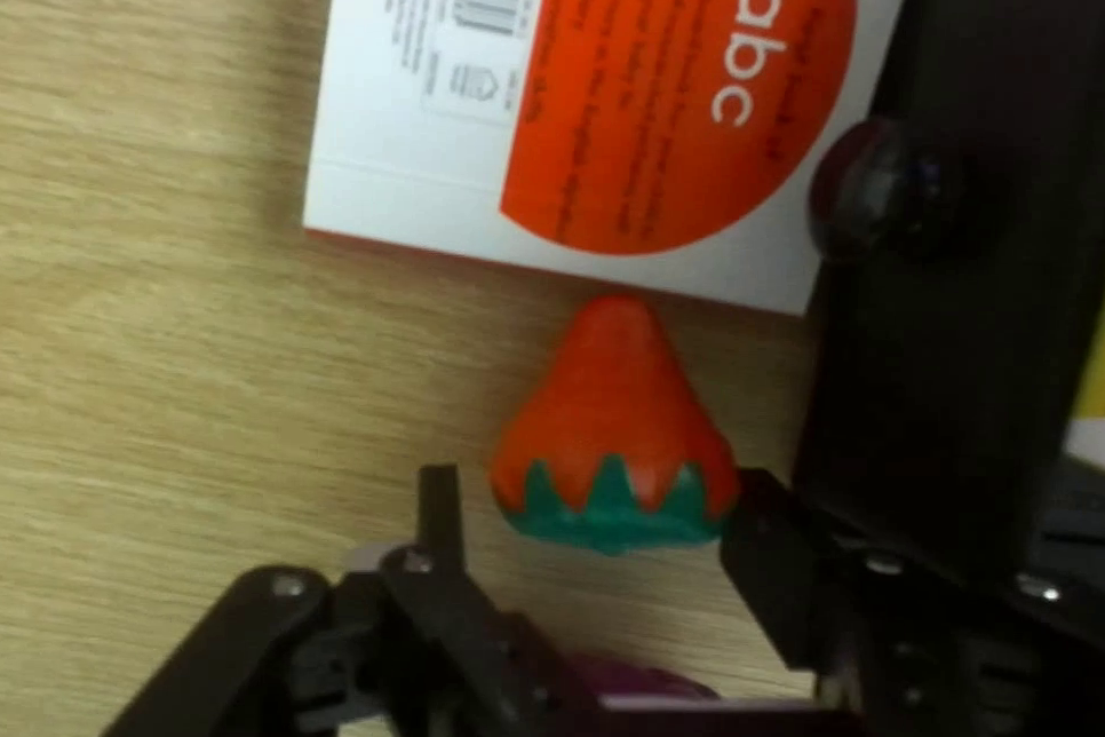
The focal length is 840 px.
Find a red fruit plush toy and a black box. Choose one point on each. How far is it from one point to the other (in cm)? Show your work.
Red fruit plush toy: at (618, 390), depth: about 15.2 cm
Black box: at (927, 345), depth: about 13.7 cm
Gap across the image: about 4.8 cm
Depth gap = 15.2 - 13.7 = 1.5 cm
Total distance = sqrt(gap across the image^2 + depth gap^2) = sqrt(4.8^2 + 1.5^2) = 5.0 cm
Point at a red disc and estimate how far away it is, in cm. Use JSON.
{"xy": [675, 127], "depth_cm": 15.4}
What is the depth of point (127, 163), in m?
0.16
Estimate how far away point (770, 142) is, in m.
0.16
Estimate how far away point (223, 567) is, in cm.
18.2
